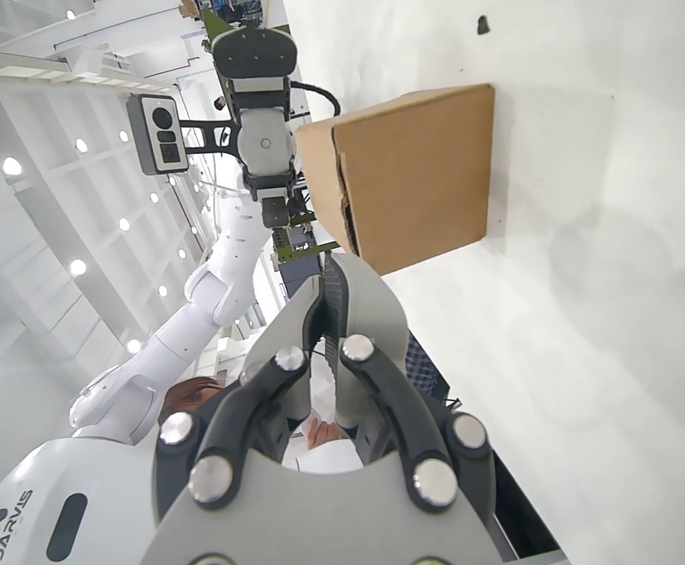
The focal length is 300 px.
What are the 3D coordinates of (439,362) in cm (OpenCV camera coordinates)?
(10.9, 9.0, 33.6)

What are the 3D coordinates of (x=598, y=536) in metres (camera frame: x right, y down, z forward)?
(0.139, 0.138, 0.146)

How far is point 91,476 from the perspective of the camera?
13.17 inches

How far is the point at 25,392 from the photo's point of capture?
320.5cm

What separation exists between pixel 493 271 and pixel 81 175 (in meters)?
5.762

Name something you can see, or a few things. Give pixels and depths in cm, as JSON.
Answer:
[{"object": "brown carton", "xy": [409, 177], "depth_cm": 13.8}]

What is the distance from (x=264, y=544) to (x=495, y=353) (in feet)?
0.647

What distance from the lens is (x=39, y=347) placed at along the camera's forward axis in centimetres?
347.3

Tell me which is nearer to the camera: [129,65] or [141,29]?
[141,29]

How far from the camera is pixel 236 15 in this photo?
350.6 cm

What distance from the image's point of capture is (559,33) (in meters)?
0.089

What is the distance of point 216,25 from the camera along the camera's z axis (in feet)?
2.051

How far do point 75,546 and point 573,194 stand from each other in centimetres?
51.1

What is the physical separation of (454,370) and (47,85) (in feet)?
20.128

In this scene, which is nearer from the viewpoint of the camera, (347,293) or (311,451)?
(347,293)

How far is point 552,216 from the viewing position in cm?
12.0

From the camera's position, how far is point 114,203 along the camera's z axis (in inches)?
181.00

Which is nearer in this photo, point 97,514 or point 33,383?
point 97,514
